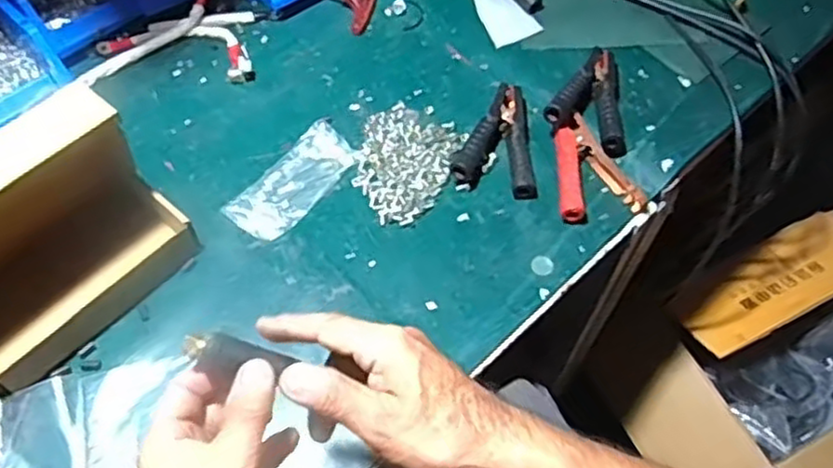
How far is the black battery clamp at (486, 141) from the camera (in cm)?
73.5
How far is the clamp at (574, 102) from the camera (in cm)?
77.5
